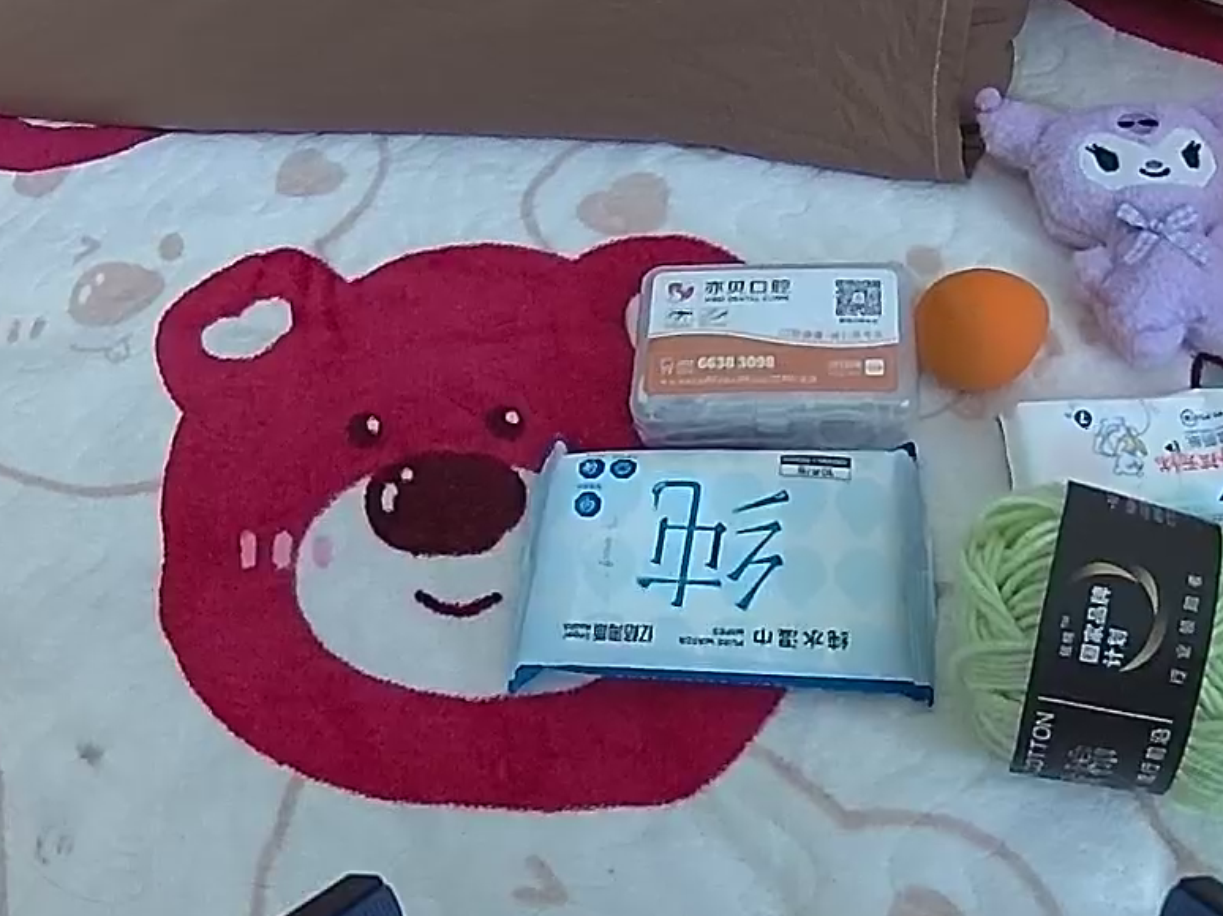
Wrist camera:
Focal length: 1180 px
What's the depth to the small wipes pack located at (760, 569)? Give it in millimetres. 347 millimetres or so.
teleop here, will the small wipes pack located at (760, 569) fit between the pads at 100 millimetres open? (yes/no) Yes
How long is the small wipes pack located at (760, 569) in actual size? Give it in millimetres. My estimate is 120 millimetres.
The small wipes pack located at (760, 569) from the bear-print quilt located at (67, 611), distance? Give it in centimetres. Best guess: 25.0 centimetres.
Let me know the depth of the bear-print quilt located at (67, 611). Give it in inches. Somewhere near 14.6 inches.
